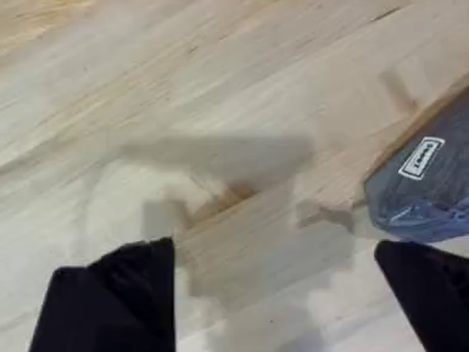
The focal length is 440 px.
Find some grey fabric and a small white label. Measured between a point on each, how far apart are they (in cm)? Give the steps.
Grey fabric: pixel (426, 210), depth ≈ 32.8 cm
Small white label: pixel (416, 165), depth ≈ 36.1 cm
Difference in the image plane ≈ 3.8 cm
Depth difference = 36.1 − 32.8 = 3.3 cm
Total distance = √(difference in the image plane² + depth difference²) = √(3.8² + 3.3²) = 5.0 cm
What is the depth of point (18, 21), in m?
0.420
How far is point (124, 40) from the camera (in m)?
0.414
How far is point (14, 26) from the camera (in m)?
0.420
